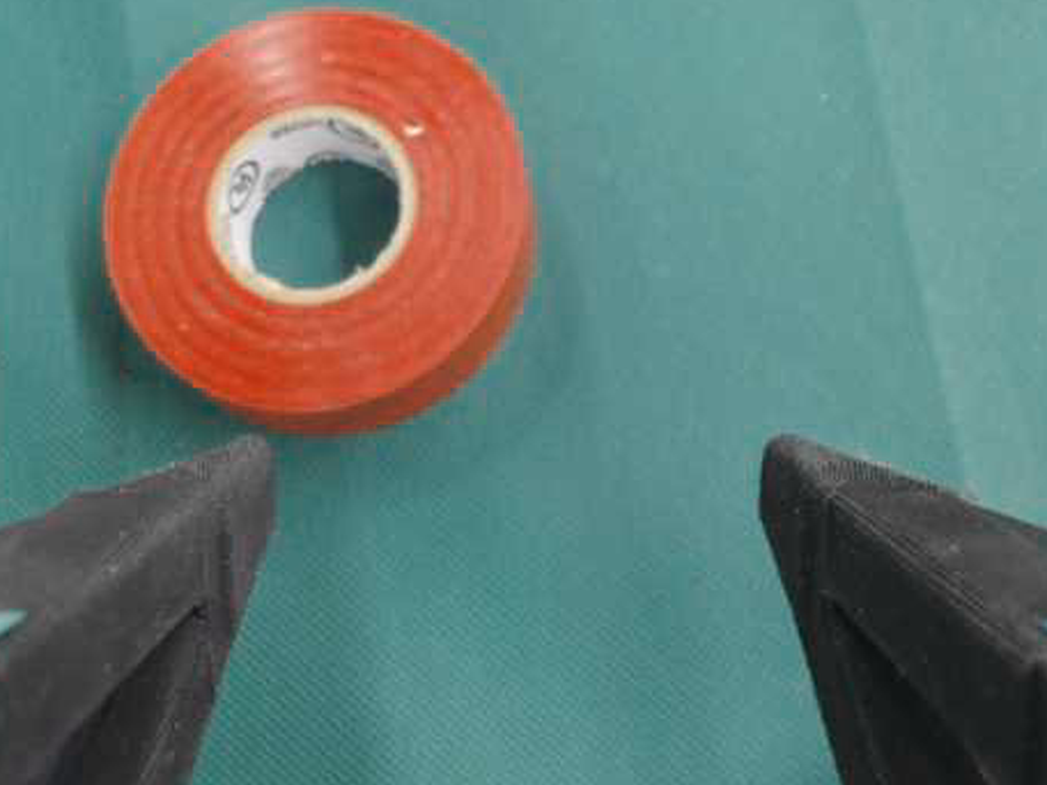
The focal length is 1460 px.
> Ignore everything else; how wide is the red-orange roll?
7.3 cm
